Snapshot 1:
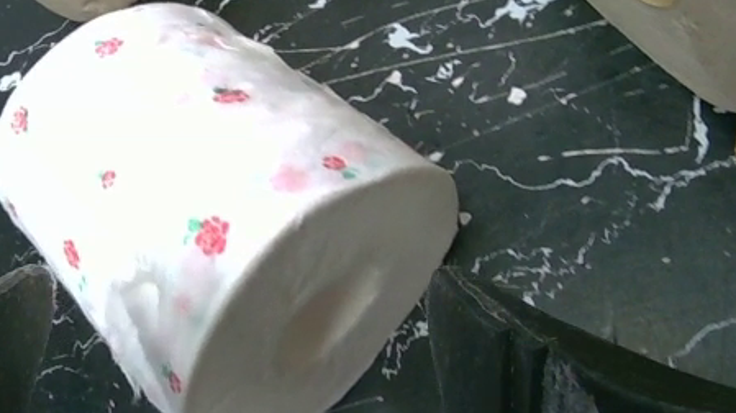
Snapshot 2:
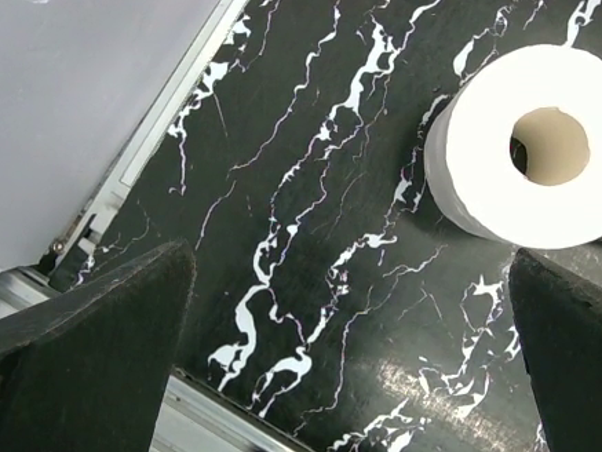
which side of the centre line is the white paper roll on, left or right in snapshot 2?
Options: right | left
right
